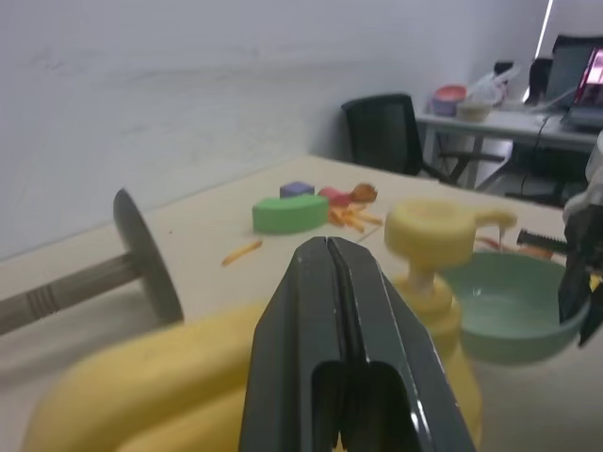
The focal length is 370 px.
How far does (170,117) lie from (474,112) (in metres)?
1.069

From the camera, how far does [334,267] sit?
76 mm

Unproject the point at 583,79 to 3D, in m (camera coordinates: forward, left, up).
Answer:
(1.238, -0.952, 0.500)

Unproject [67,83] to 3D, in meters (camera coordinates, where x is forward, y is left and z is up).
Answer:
(0.559, 0.355, 0.219)

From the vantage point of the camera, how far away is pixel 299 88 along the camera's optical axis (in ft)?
2.892

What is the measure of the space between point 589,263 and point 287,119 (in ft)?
2.386

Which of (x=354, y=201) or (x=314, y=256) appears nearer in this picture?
(x=314, y=256)

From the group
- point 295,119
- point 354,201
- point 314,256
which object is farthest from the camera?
point 295,119

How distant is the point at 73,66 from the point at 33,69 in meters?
0.052

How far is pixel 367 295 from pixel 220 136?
0.759 meters

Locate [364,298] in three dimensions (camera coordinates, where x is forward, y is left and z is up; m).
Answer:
(0.067, -0.011, -0.013)

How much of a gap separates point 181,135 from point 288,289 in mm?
711

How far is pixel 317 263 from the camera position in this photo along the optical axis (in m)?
0.076

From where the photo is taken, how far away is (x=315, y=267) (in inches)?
2.93

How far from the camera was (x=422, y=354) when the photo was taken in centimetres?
6.1

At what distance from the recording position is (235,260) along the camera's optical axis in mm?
514

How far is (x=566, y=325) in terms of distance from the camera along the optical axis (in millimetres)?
255

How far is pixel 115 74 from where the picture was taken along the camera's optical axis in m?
0.603

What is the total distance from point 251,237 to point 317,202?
0.387ft

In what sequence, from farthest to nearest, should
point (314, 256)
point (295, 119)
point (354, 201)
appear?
point (295, 119) → point (354, 201) → point (314, 256)

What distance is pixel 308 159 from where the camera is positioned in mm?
956

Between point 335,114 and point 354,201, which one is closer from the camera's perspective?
point 354,201
